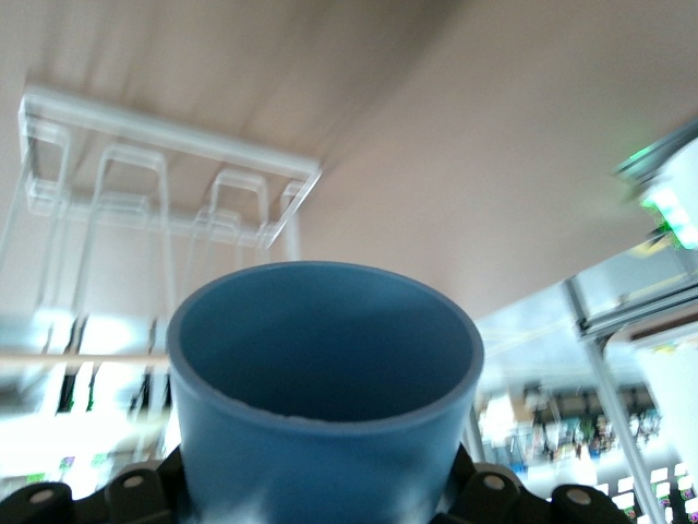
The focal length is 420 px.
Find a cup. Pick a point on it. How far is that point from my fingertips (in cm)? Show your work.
Where the fingertips would meet: pixel (325, 426), depth ≈ 16.4 cm
Cup: pixel (325, 376), depth ≈ 14.1 cm
Forward = object depth - fingertip depth = 14.1 - 16.4 = -2.3 cm
Right of the fingertips ≈ 0.1 cm
Down from the fingertips ≈ -2.6 cm
Straight-line distance = sqrt(forward^2 + right^2 + down^2) = sqrt((-2.3)^2 + 0.1^2 + (-2.6)^2) = 3.5 cm
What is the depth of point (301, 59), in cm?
28.5
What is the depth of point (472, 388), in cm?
8.9
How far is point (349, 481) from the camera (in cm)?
8.0
